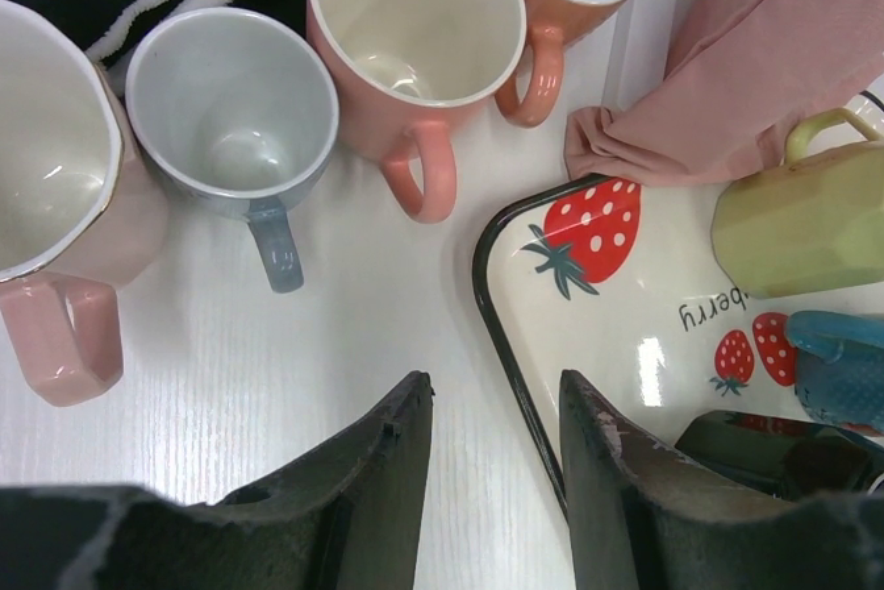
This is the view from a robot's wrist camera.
Quick one, camera's view: which side of the pink mug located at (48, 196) is farther from the gripper, left or right?
left
Stitching this image onto the right end of a panorama, would the pink mug sit nearer the stitch line than the far edge?
yes
Does moving the strawberry-printed white tray located at (609, 302) to the image centre require decreasing its x-coordinate?
yes
